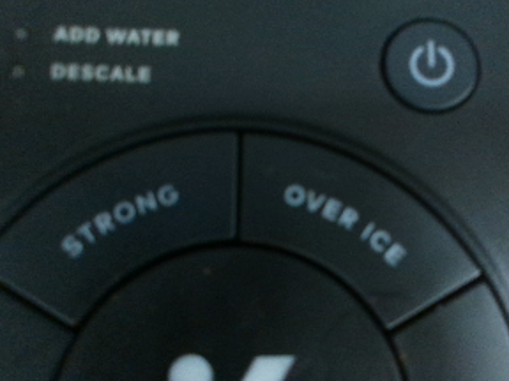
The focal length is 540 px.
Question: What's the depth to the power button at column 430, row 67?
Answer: About 7 cm.

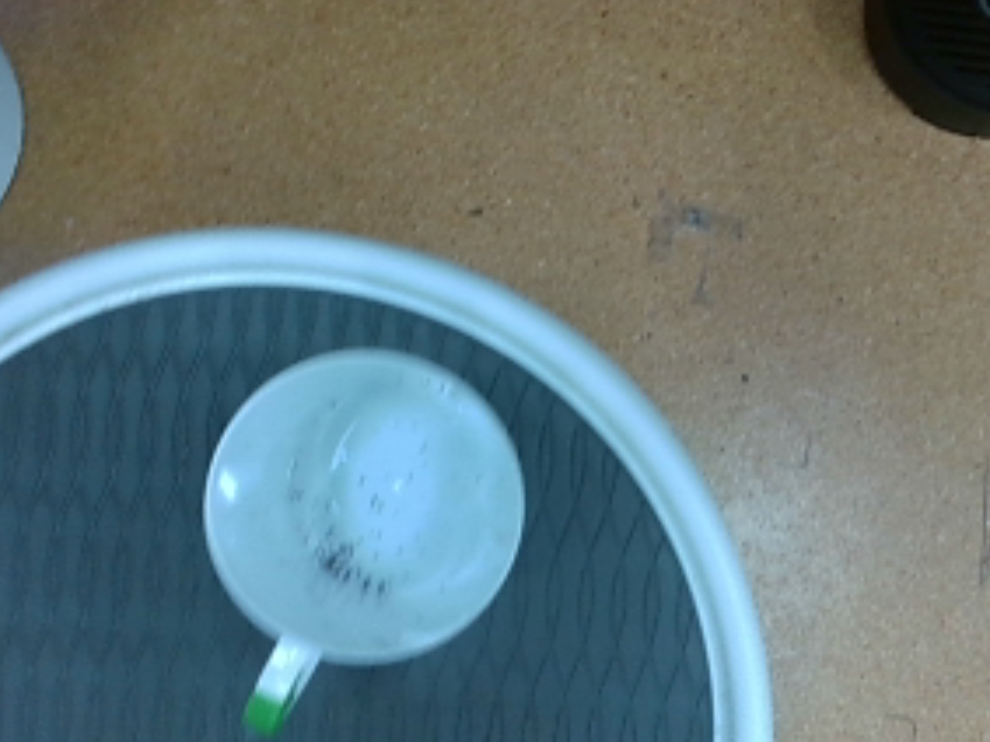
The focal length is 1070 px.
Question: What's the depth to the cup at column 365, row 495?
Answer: About 31 cm.

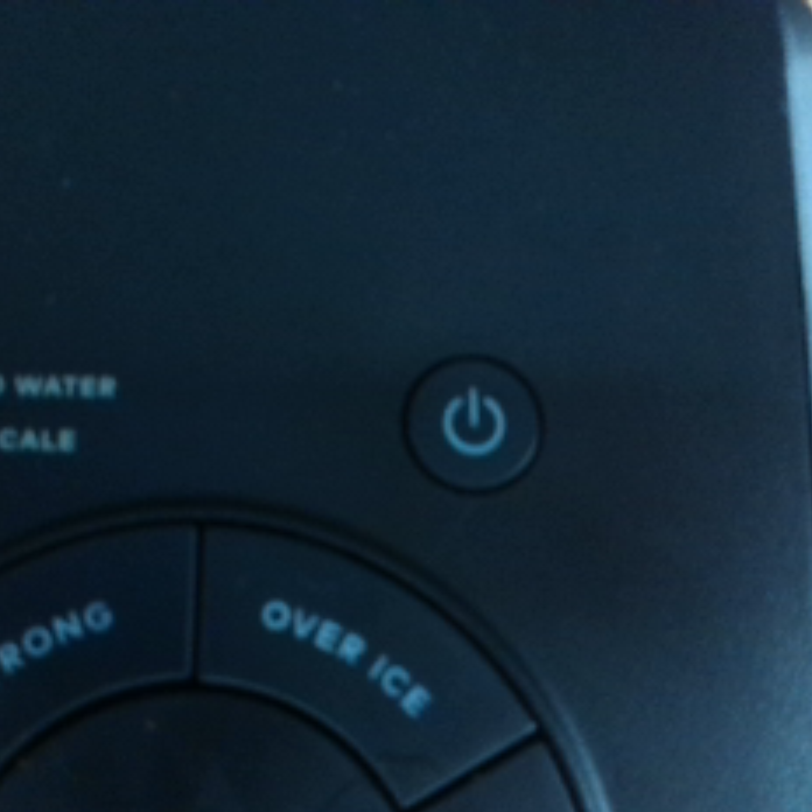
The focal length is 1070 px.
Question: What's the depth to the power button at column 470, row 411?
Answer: About 9 cm.

